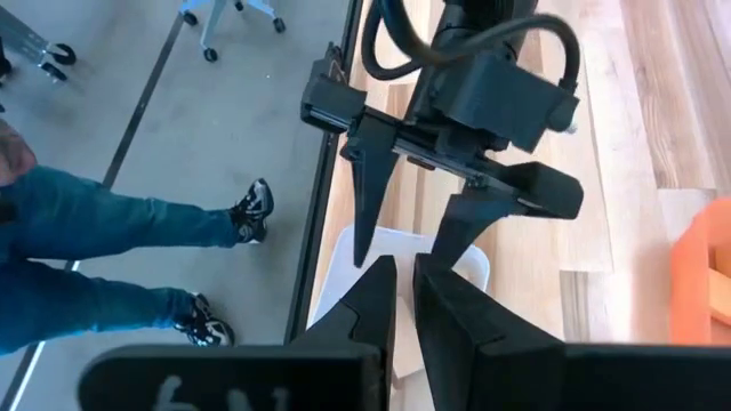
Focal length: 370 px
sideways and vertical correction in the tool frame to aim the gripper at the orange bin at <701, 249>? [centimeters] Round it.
22 centimeters to the right, 6 centimeters down
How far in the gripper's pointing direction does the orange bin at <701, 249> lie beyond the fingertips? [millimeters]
Approx. 130 millimeters
